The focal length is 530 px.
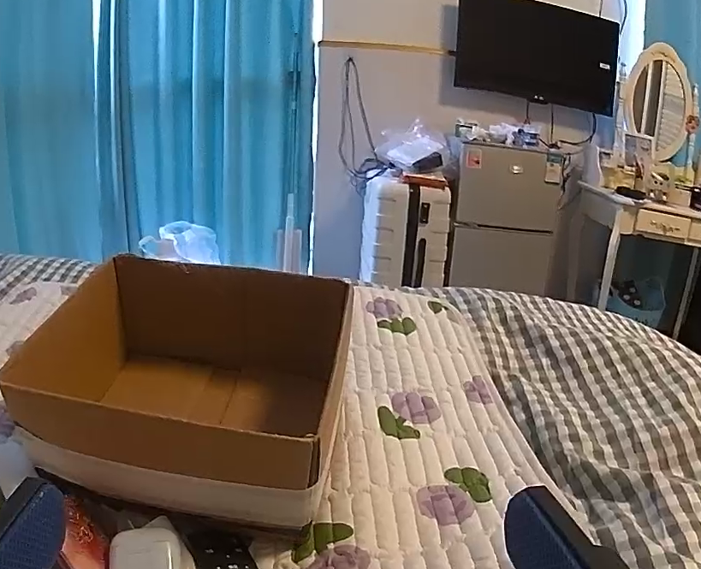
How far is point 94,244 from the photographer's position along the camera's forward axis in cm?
211.5

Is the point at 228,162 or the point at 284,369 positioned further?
the point at 228,162

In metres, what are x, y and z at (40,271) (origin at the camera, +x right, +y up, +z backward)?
(-0.410, 0.024, -0.620)

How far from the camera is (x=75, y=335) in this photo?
1.252ft

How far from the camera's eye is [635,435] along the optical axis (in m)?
0.388

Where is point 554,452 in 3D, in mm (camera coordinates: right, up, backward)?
(173, -135, -402)

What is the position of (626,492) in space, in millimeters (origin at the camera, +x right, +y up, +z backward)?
(211, -148, -334)

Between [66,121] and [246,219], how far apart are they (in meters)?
0.910

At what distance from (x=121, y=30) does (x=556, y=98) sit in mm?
1865

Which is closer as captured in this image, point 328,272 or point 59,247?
point 59,247

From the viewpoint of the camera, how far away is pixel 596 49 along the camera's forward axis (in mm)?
1914

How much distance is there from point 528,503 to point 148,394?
0.414m

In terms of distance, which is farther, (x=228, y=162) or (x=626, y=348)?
(x=228, y=162)

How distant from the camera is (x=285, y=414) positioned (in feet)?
1.439

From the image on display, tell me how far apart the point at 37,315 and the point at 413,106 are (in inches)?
72.84

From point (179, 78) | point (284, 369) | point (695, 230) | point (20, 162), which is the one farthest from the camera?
point (179, 78)

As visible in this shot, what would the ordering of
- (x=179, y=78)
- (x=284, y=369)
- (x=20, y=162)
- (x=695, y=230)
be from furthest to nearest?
(x=179, y=78)
(x=695, y=230)
(x=20, y=162)
(x=284, y=369)

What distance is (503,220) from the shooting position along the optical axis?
1.856 meters

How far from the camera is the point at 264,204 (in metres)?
2.312

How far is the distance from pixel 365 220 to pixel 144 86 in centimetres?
114.3

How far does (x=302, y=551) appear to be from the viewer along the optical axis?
0.331 meters

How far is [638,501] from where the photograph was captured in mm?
320

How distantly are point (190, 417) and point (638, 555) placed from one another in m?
0.360
